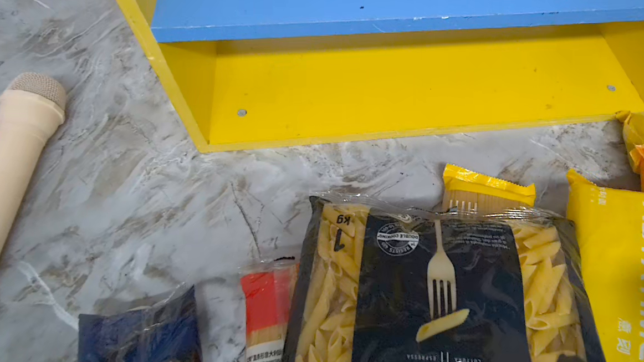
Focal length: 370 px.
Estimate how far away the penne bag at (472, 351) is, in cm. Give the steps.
Physical size ≈ 19.6 cm
Edge pixels: (286, 340), (601, 360)
Size in pixels = √((601 − 286)² + (360 − 340)²) = 316 px
Depth = focal length × physical size / size in pixels = 370 × 19.6 / 316 = 22.9 cm
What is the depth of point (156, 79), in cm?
42.2
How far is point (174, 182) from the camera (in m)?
0.362
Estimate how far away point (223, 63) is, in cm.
42.2
